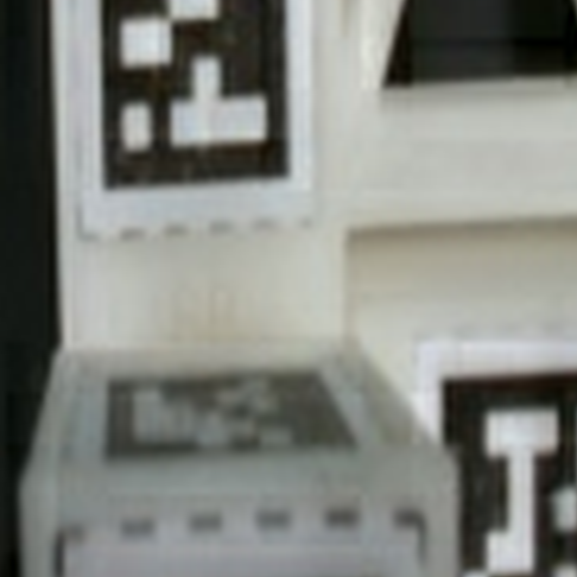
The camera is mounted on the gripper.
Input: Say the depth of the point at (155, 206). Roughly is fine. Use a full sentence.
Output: From the look of it, the point at (155, 206) is 105 millimeters from the camera.
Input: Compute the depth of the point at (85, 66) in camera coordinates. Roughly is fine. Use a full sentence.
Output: The range from the camera to the point at (85, 66) is 102 millimeters.
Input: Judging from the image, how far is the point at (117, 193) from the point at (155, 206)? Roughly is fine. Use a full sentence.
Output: Between the point at (117, 193) and the point at (155, 206), the distance is 4 millimeters.
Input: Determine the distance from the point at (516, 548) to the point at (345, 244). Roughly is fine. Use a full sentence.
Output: The straight-line distance between the point at (516, 548) and the point at (345, 244) is 26 millimeters.
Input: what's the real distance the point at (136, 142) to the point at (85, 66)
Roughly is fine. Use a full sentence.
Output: The vector from the point at (136, 142) to the point at (85, 66) has a length of 7 millimeters.
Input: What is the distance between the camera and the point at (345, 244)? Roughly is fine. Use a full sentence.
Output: From the look of it, the point at (345, 244) is 115 millimeters from the camera.
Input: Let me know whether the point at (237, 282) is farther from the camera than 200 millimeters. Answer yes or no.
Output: no
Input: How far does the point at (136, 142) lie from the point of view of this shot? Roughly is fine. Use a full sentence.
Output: In this image, the depth of the point at (136, 142) is roughly 104 millimeters.
